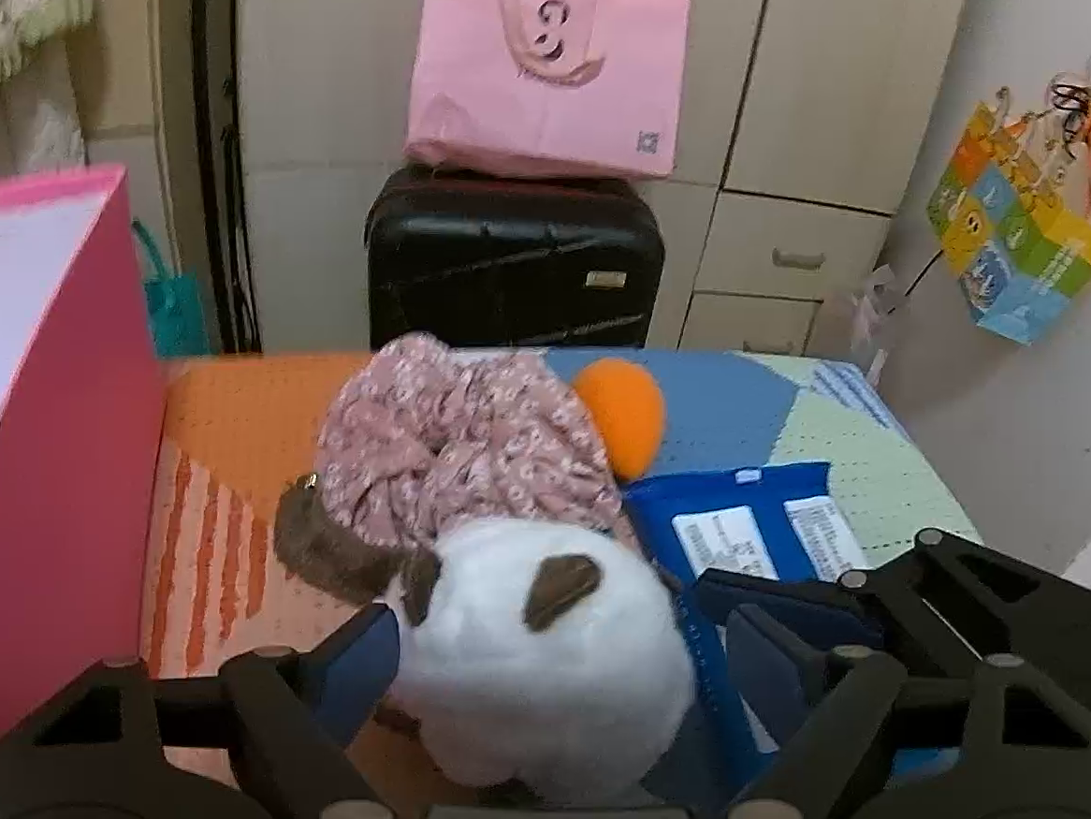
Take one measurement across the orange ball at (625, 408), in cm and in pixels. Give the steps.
Actual size ≈ 4.6 cm
Endpoints: (602, 359), (652, 463)
Size in the image = √((652 − 602)² + (463 − 359)²) = 115 px
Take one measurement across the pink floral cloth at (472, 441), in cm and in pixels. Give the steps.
Actual size ≈ 10.5 cm
Endpoints: (316, 445), (602, 439)
Size in the image = √((602 − 316)² + (445 − 439)²) = 286 px
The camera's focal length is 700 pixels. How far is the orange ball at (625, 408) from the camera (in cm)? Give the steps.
Depth = focal length × actual size ÷ size in the image = 700 × 4.6 ÷ 115 = 28.0 cm
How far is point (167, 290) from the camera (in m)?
0.827
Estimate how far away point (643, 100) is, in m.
0.742
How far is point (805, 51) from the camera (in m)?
0.840
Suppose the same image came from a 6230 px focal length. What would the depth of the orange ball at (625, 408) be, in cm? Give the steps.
Depth = focal length × actual size ÷ size in the image = 6230 × 4.6 ÷ 115 = 249.2 cm
